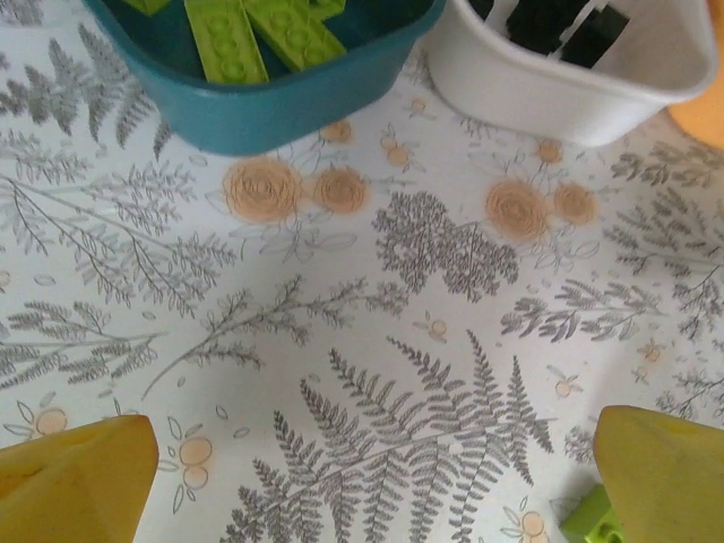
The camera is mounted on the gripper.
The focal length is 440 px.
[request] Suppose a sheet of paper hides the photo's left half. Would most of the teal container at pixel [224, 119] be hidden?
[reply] Yes
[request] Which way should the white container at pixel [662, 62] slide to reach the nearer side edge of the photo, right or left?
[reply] Right
